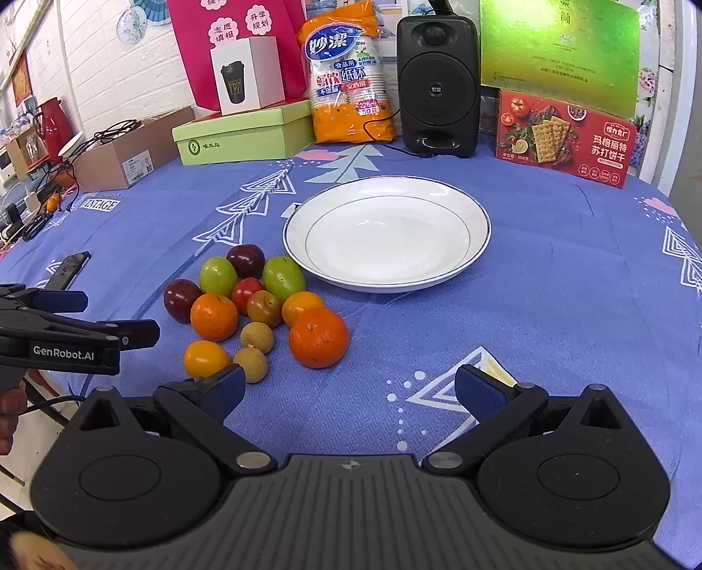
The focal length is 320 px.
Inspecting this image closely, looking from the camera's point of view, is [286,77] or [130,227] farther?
[286,77]

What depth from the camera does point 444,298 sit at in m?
0.256

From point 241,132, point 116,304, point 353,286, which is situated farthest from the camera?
point 241,132

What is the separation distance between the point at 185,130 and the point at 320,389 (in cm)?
59.5

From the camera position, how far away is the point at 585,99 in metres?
0.347

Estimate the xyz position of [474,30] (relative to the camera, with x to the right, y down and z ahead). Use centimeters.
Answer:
(17.0, -35.4, 32.9)

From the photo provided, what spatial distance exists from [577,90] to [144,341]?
1.981ft

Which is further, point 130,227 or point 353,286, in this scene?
point 130,227

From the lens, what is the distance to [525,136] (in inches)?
15.52

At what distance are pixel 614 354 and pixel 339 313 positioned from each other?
0.743ft

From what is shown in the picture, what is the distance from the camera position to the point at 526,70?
0.366m

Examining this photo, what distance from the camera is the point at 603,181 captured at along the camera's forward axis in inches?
14.76

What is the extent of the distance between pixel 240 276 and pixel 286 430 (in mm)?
160

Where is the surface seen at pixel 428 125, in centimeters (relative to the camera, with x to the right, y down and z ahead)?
(11.5, -23.9, 44.1)

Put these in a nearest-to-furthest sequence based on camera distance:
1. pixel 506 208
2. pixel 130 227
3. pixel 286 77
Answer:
pixel 506 208
pixel 130 227
pixel 286 77

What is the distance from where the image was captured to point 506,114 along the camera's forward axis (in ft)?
1.265

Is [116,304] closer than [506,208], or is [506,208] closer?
[116,304]

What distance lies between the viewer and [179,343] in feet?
0.807

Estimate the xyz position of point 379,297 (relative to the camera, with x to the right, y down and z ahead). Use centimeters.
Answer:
(2.3, 1.0, 26.5)

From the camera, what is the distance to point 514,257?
0.942ft

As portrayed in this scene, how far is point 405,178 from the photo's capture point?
14.72 inches

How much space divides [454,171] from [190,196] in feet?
1.317

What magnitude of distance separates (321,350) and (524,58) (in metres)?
0.499
